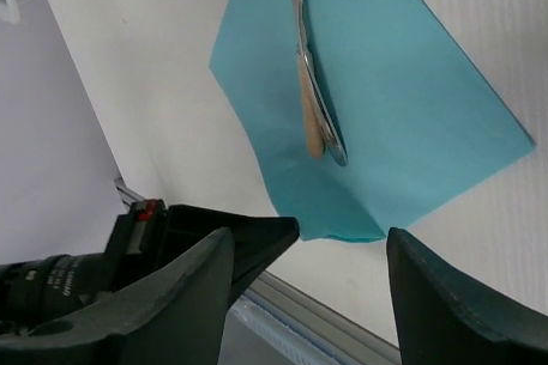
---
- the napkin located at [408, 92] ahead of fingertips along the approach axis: 11.0 cm
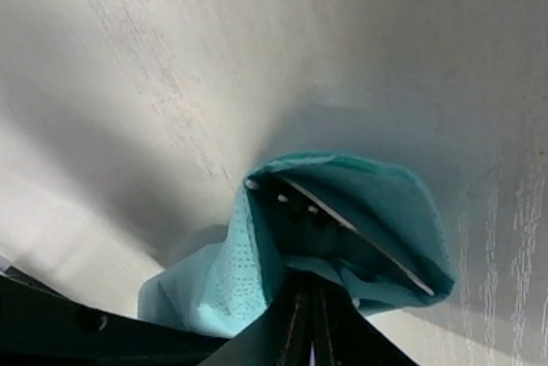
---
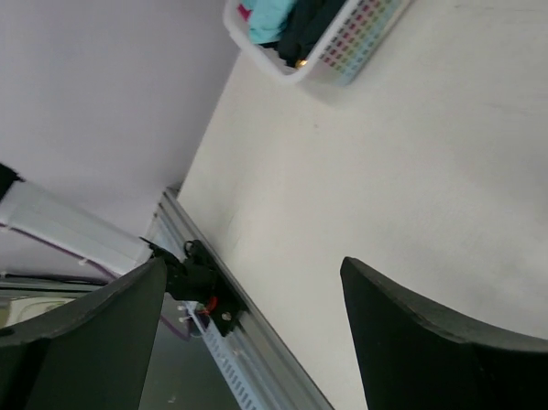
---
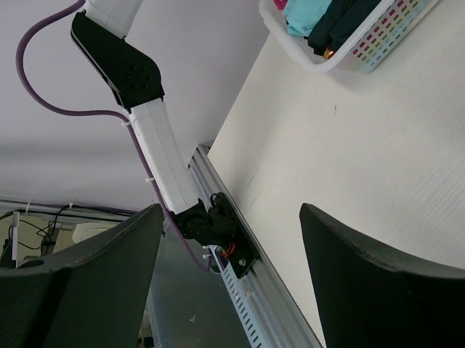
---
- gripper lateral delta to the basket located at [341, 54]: Right 12.7 cm
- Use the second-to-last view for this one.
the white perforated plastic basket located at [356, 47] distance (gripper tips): 37.1 cm
